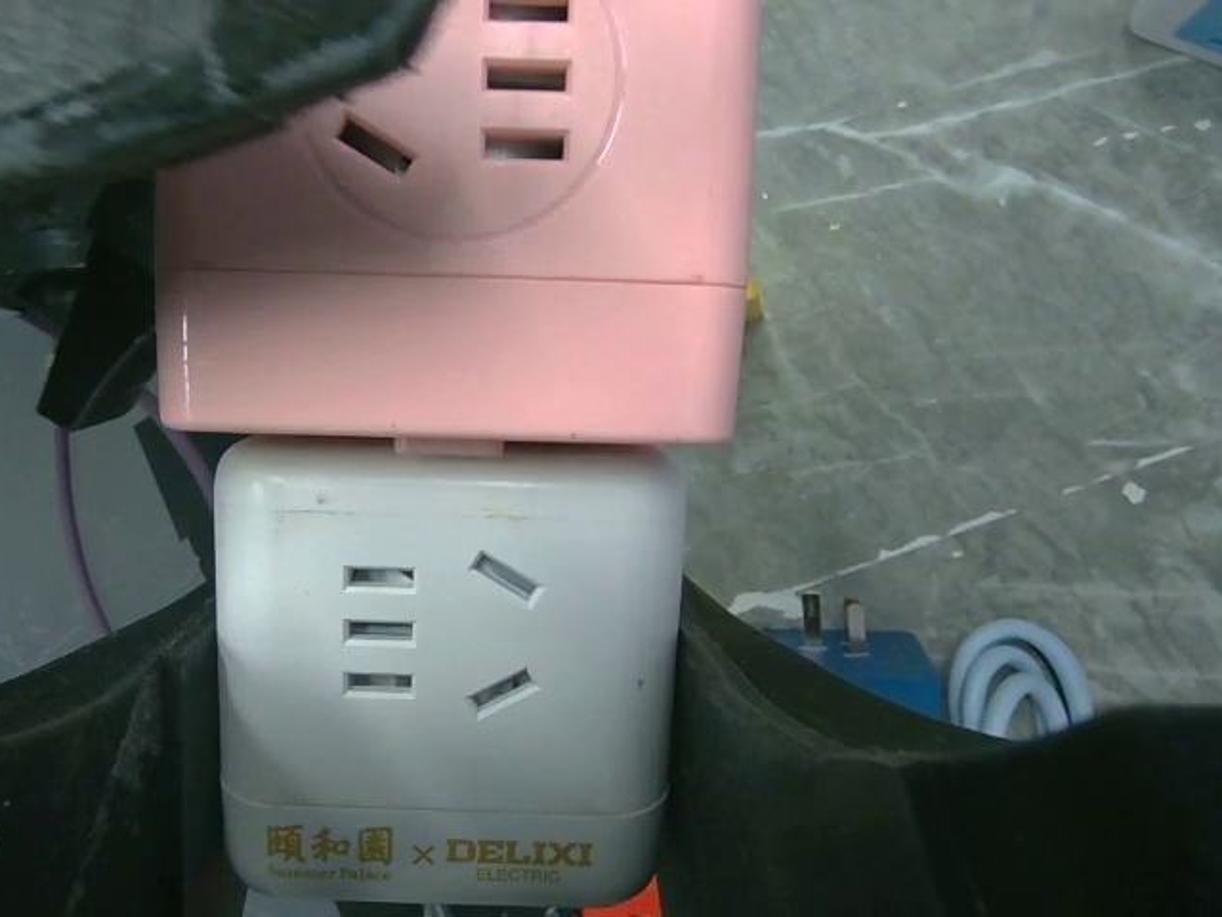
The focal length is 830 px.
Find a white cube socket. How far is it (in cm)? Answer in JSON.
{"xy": [447, 652], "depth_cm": 9.2}
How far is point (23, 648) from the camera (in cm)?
46.6
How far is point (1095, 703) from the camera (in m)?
0.299
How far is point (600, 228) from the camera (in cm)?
8.0
